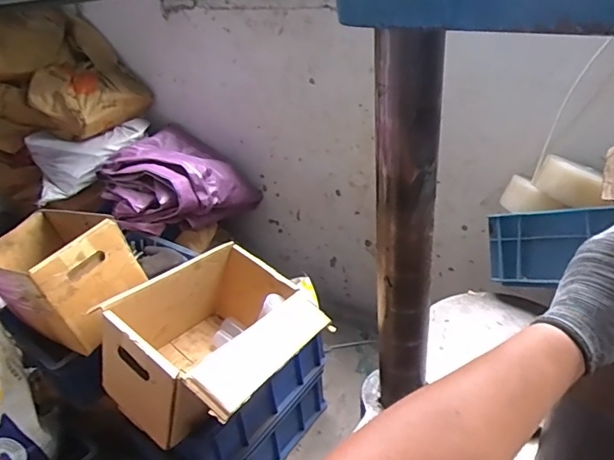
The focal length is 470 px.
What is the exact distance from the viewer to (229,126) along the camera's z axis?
144.2 cm

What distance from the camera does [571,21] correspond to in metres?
0.288

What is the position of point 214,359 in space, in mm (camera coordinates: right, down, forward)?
(-153, 214, 781)

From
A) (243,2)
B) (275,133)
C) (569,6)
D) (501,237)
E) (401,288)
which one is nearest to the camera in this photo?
(569,6)

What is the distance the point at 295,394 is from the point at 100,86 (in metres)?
1.055

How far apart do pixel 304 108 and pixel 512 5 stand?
98.5cm

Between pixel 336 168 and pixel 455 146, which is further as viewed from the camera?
pixel 336 168

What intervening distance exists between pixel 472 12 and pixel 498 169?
789 millimetres

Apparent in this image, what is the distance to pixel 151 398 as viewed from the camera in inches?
30.01

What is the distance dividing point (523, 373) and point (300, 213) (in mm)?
1126

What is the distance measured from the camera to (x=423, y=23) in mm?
354

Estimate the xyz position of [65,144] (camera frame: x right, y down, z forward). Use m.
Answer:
(-0.725, -0.258, 1.416)

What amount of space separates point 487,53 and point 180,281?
75.3 cm

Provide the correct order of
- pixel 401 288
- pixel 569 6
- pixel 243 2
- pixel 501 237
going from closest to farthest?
1. pixel 569 6
2. pixel 401 288
3. pixel 501 237
4. pixel 243 2

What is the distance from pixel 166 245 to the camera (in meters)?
1.236

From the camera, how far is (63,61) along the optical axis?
154.2cm

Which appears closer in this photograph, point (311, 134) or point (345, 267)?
point (311, 134)

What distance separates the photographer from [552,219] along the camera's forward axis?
751 millimetres

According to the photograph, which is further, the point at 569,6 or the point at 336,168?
the point at 336,168

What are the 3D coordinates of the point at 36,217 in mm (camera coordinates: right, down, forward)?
(-621, -29, 1080)

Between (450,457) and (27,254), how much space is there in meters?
1.087

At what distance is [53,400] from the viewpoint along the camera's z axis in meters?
1.041

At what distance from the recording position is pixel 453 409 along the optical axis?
31.6cm
